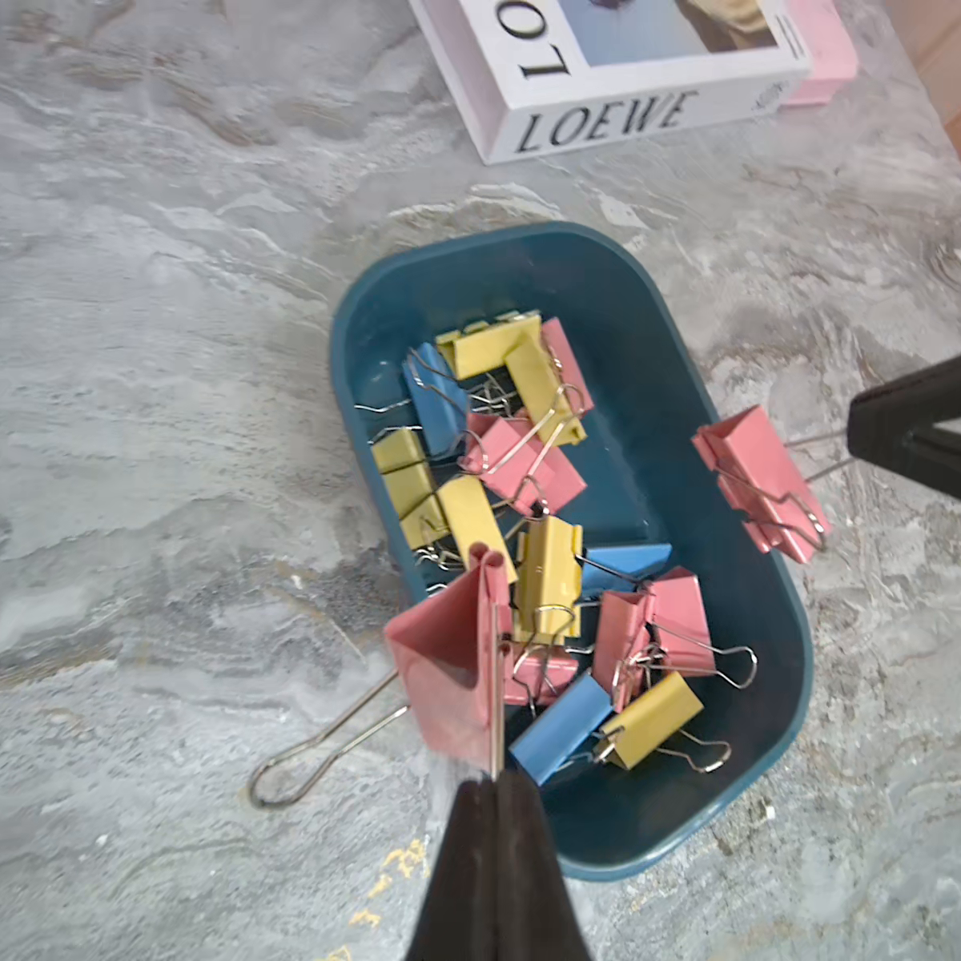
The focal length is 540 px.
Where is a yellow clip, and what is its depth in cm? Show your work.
Location: (660, 712)
Edge pixels: (601, 758), (689, 689)
Apparent size = sqrt((689 - 601)^2 + (758 - 689)^2) = 112 px
True size ≈ 5.4 cm
Distance = focal length * true size / apparent size = 540 * 5.4 / 112 = 26.0 cm
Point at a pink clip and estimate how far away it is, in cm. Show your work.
Location: (761, 482)
Edge pixels: (724, 420), (808, 560)
Apparent size = sqrt((808 - 724)^2 + (560 - 420)^2) = 163 px
True size ≈ 6.0 cm
Distance = focal length * true size / apparent size = 540 * 6.0 / 163 = 19.9 cm
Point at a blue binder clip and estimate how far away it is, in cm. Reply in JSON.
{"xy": [542, 749], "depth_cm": 23.9}
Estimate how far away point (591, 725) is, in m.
0.25
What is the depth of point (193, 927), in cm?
20.3
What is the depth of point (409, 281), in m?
0.23
